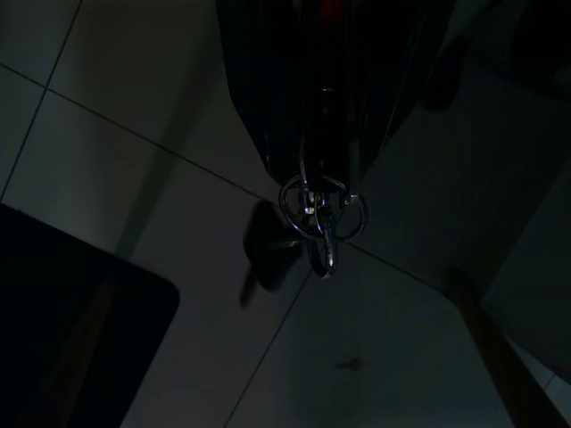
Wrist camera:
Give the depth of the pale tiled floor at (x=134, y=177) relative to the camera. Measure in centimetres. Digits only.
68.7
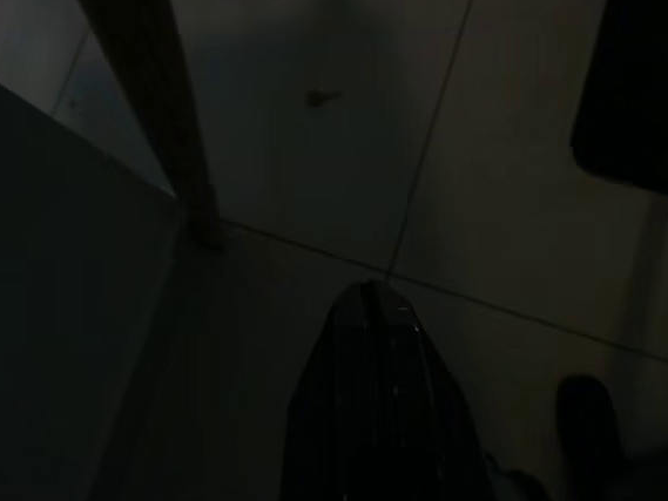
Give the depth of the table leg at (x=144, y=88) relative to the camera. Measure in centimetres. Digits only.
32.1
